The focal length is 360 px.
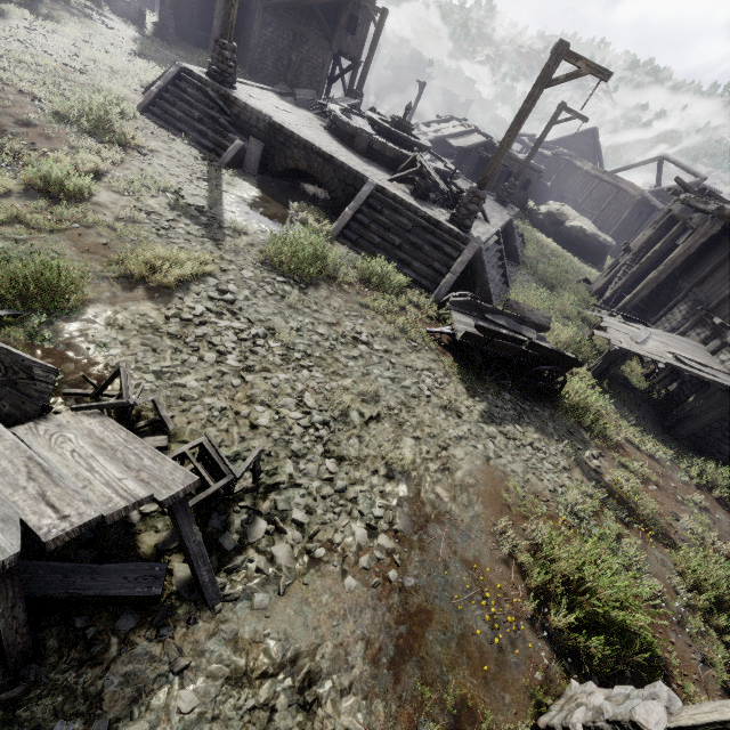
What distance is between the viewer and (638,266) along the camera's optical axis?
15.2 metres

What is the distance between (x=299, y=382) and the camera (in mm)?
5977

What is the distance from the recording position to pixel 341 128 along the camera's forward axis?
14.1 metres

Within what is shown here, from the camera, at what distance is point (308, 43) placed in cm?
2469

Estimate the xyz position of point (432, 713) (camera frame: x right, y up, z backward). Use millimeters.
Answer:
(649, -3330, -3488)

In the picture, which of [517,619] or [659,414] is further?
[659,414]

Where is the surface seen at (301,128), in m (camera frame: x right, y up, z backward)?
(-2.27, 8.48, -13.07)

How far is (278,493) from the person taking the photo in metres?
4.46

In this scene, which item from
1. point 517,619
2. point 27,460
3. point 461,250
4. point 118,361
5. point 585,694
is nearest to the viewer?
point 27,460

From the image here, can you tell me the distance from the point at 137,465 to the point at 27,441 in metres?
0.99

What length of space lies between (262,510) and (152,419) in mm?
1749

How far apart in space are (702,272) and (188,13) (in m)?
34.5

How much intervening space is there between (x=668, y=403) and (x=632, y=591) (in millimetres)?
9367

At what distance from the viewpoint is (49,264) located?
550cm

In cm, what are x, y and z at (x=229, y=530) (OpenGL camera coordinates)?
(-146, -179, -394)

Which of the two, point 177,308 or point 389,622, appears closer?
point 389,622

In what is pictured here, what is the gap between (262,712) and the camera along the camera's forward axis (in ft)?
9.95

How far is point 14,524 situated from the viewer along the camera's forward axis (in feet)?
8.14

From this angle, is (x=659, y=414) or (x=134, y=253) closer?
(x=134, y=253)

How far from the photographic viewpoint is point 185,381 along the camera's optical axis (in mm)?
5098

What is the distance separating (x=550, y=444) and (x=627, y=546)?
2113mm

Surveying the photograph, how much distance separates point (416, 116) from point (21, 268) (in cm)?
7830

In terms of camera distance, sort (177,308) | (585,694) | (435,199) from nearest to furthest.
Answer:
(585,694) → (177,308) → (435,199)
